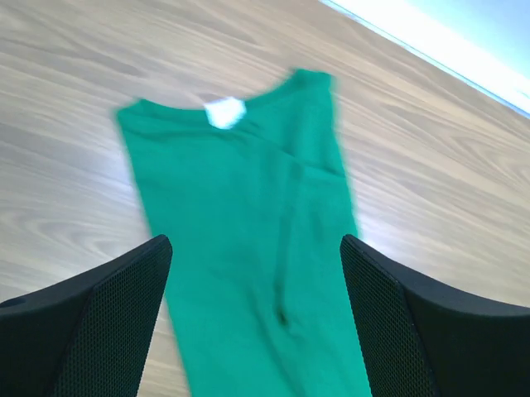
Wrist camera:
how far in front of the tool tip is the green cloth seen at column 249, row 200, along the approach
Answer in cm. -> 12.6 cm along the approach axis.
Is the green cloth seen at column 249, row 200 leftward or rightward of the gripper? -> Left, that's it.
